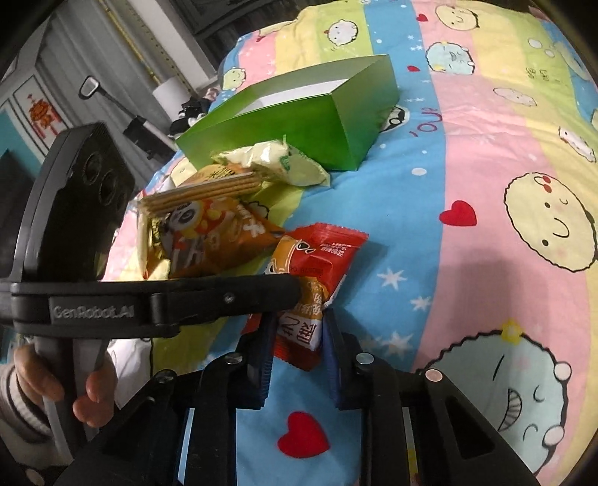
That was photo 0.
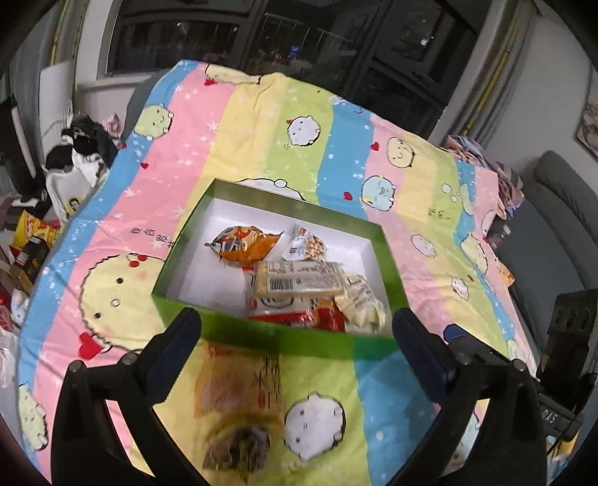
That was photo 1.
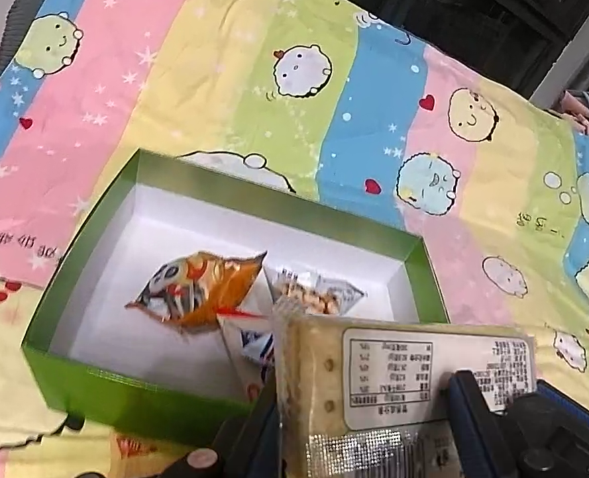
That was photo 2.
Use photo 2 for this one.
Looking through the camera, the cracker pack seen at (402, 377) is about 4.1 inches away.
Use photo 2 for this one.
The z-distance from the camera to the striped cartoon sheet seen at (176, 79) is 17.4 inches.
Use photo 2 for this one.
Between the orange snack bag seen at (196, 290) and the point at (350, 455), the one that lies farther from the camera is the orange snack bag seen at (196, 290).
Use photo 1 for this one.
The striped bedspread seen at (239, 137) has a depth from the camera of 16.6 inches.
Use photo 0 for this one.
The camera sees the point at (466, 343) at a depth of 3.2 inches.
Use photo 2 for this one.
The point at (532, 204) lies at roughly 23.4 inches from the camera.
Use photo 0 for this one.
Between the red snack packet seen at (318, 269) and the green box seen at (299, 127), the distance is 4.8 inches.
